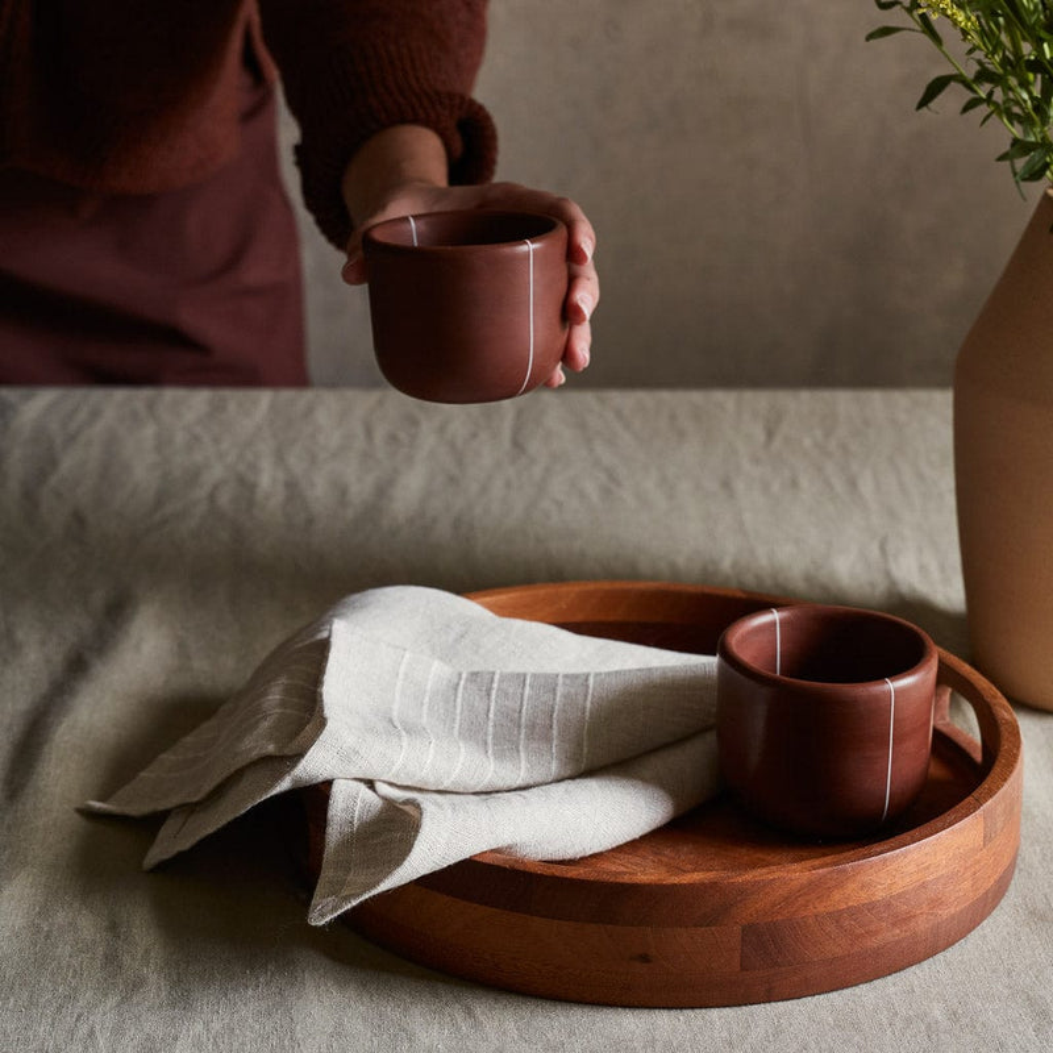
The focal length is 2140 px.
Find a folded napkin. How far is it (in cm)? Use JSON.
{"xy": [444, 744], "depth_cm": 90.3}
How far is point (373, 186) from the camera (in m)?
1.226
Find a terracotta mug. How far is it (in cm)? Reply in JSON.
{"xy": [825, 718], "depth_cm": 84.7}
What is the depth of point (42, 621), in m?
1.170
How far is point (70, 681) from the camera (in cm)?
109.8
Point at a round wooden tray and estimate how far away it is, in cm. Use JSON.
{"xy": [723, 861], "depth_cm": 87.8}
